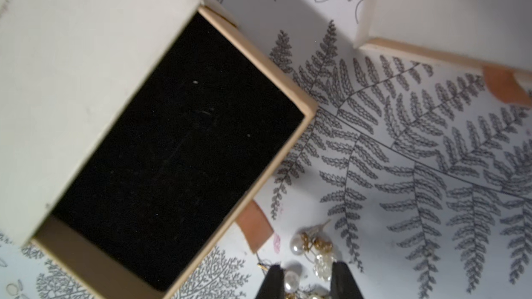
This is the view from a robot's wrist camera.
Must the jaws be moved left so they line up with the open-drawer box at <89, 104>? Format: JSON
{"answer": true}
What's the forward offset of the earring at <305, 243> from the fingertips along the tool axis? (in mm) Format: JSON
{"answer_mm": 24}
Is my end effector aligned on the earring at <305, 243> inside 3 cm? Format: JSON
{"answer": true}
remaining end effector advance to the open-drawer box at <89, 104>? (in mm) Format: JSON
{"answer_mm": 11}
